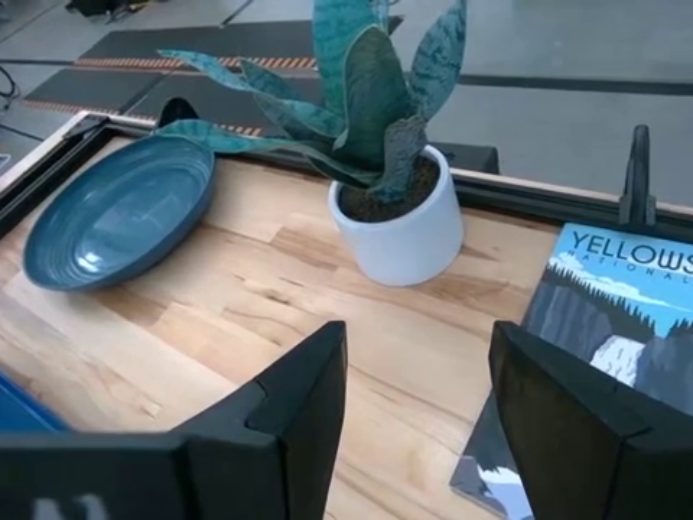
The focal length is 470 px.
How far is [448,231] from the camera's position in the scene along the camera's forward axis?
1.213ft

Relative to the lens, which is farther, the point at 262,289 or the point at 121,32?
the point at 121,32

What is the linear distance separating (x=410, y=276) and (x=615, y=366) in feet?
0.531

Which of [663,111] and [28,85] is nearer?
[663,111]

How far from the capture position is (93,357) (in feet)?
1.540

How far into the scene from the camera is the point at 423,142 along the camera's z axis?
312mm

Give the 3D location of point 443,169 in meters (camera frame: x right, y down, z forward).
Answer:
(0.074, -0.068, 0.354)

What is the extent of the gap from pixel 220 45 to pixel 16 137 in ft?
5.538

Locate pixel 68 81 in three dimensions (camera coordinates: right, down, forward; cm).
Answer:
(-233.5, -150.3, 410.4)

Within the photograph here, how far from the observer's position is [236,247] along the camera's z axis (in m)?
0.500

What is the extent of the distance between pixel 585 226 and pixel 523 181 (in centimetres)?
7.1

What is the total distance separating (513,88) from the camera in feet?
6.548

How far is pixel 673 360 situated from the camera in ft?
0.925

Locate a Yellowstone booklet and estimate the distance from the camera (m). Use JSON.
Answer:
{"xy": [673, 318], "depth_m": 0.297}

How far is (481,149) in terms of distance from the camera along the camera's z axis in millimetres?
873

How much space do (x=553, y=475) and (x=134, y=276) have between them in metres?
0.522

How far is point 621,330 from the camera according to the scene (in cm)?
30.4

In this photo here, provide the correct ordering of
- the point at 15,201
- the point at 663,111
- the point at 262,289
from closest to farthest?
the point at 262,289, the point at 15,201, the point at 663,111
